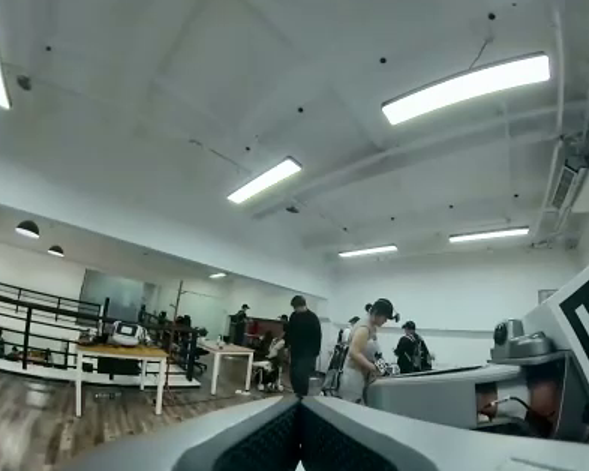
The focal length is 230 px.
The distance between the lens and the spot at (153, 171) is 3.52 metres.
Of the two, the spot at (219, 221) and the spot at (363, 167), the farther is the spot at (219, 221).
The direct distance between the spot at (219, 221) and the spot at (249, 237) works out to 0.69 metres.
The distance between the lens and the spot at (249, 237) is 4.59 metres.
